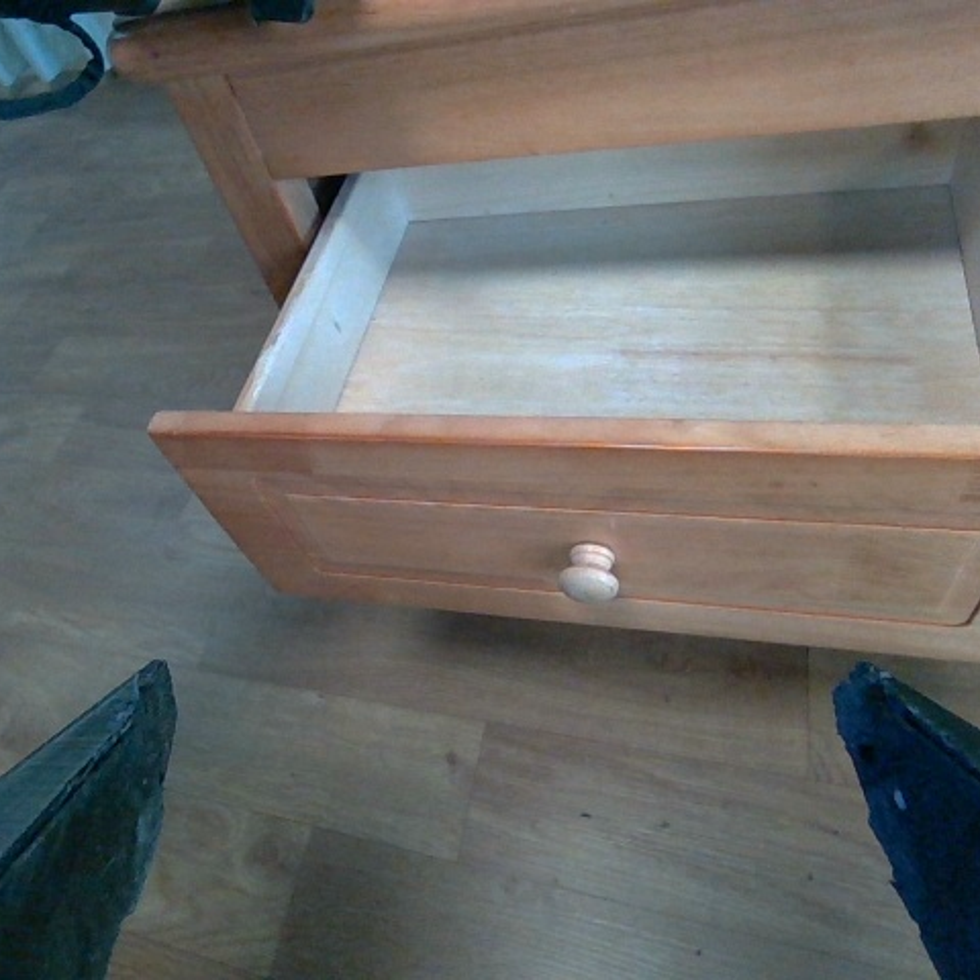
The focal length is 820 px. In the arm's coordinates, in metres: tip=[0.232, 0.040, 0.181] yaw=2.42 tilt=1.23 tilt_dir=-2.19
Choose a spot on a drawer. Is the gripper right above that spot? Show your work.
Drawer: at (629, 554)
Where the gripper would land: below the picture
Error right in the picture ≈ 0.024 m
Error up in the picture ≈ 0.149 m
Picture right, in the arm's axes = (cos(yaw), sin(yaw)) = (cos(2.42), sin(2.42)) = (-0.751, 0.661)
Picture up, in the arm's axes = (-sin(yaw), cos(yaw)) = (-0.661, -0.751)
Move = error right × picture right + error up × picture up = 0.024 × (-0.751, 0.661) + 0.149 × (-0.661, -0.751) = (-0.117, -0.096) m
Goal = tip + move = (0.232, 0.040) + (-0.117, -0.096) = (0.115, -0.056) m
Length of the move = √((-0.117)² + (-0.096)²) = 0.151 m
Lined up (within 0.02 m)? 0.151 ≥ 0.02, so no
